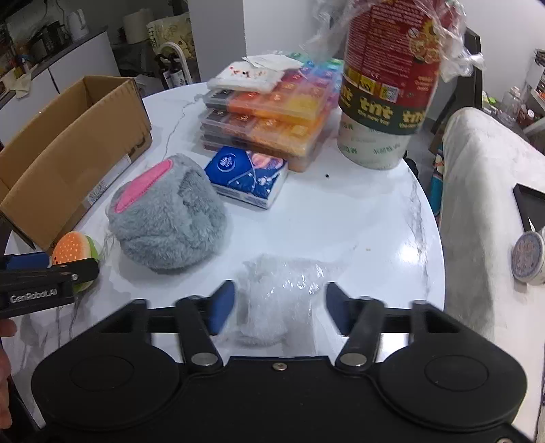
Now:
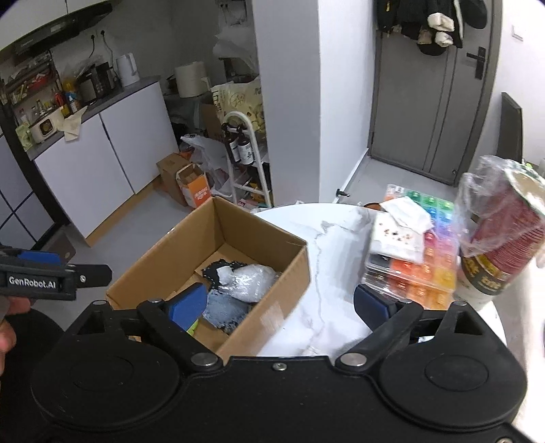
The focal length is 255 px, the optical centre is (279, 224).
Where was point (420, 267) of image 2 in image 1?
[268, 96]
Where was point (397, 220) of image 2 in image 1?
[254, 64]
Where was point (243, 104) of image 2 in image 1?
[174, 34]
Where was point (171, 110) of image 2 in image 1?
[120, 58]
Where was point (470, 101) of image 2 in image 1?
hidden
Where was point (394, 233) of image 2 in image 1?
[244, 73]
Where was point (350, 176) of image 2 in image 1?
hidden
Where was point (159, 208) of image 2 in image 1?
hidden
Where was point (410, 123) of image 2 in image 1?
hidden
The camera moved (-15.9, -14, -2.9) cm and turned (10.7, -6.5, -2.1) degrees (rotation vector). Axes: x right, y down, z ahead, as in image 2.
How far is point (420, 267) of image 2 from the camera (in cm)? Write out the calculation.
Match in image 1: (268, 96)
Lens distortion: too large to triangulate
Estimated depth ≈ 28.8 cm
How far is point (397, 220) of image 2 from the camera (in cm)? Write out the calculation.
Match in image 1: (254, 64)
Lens distortion: too large to triangulate
Estimated depth ≈ 33.2 cm
